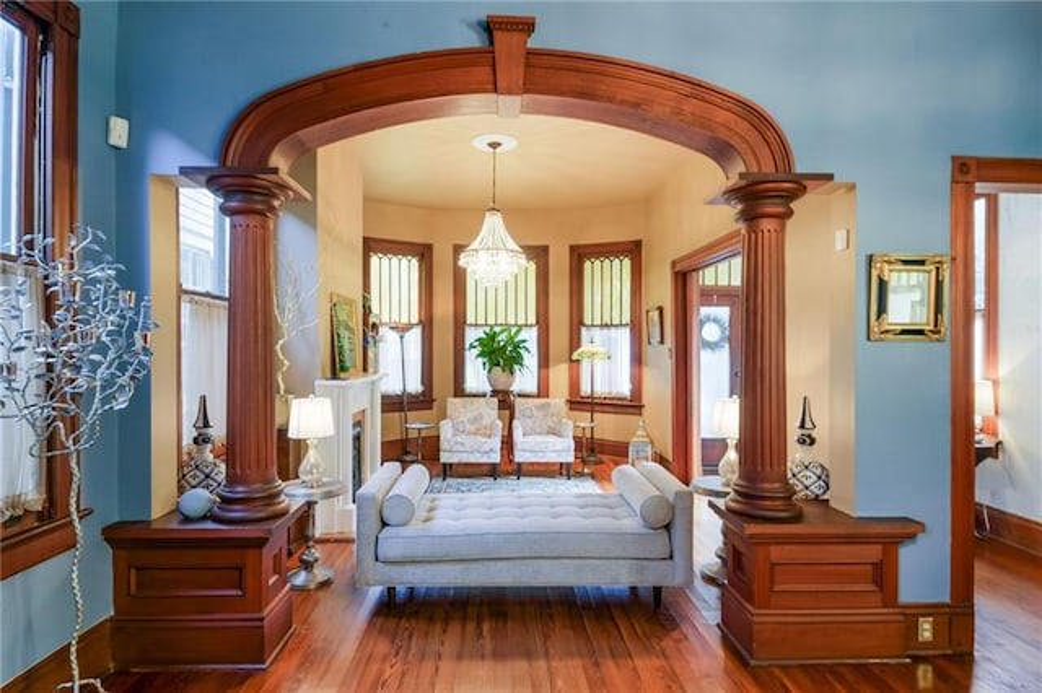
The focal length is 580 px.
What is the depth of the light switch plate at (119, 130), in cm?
275.0
